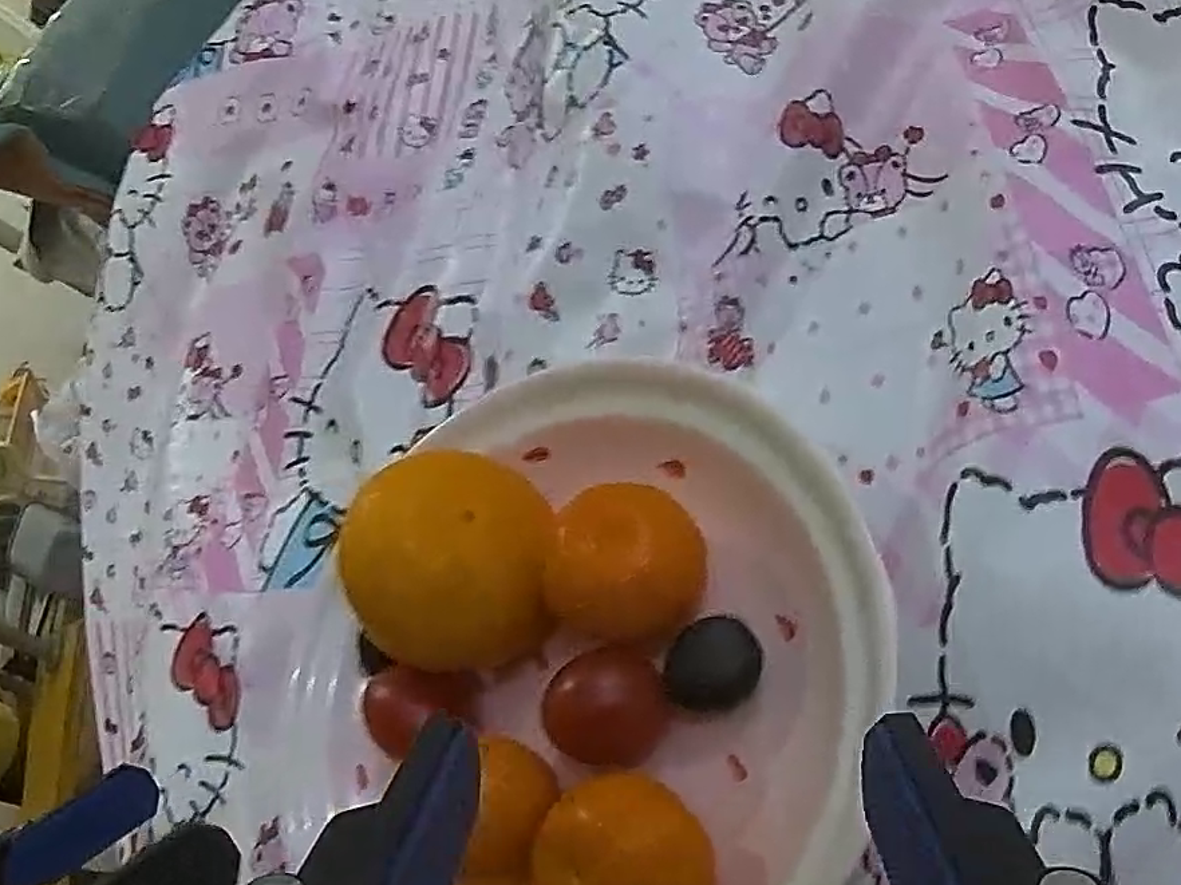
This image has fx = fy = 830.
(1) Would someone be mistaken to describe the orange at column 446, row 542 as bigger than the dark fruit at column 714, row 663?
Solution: No.
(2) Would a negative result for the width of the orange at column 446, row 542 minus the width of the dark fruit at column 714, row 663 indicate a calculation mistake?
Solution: Yes.
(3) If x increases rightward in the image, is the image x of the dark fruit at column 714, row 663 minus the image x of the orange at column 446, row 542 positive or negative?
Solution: Positive.
